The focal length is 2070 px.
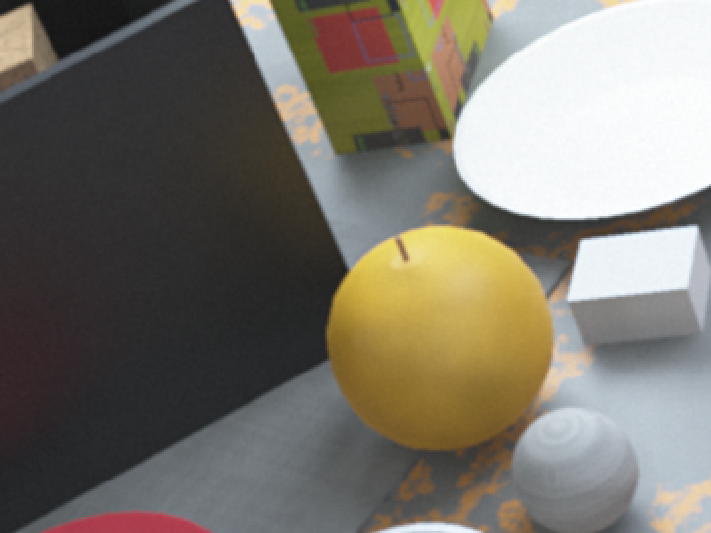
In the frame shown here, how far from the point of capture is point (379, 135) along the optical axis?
37.19 inches

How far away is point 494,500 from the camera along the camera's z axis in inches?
29.33

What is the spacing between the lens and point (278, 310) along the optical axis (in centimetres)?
81.6

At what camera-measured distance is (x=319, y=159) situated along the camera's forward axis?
961 millimetres

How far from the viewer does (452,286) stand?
0.72m

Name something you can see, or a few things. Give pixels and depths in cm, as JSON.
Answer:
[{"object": "block", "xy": [640, 286], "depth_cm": 77.4}, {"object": "plate", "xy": [634, 107], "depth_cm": 89.9}]

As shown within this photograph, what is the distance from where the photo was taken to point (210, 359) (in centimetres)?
81.5

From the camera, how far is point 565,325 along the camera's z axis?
807mm

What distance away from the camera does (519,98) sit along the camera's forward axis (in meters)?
0.91

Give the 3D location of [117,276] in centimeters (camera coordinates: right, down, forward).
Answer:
(-9.0, 0.4, 78.2)
